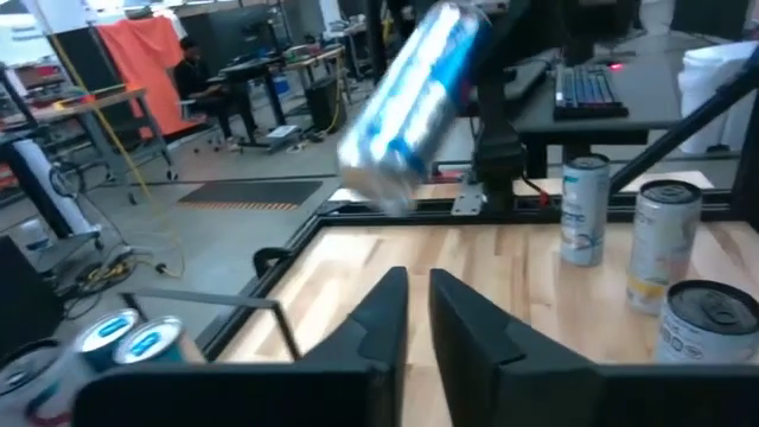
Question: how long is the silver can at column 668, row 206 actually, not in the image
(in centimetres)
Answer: 16 cm

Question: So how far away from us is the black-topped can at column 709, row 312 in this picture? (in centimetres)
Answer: 26 cm

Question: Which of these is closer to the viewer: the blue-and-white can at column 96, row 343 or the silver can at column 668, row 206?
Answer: the blue-and-white can

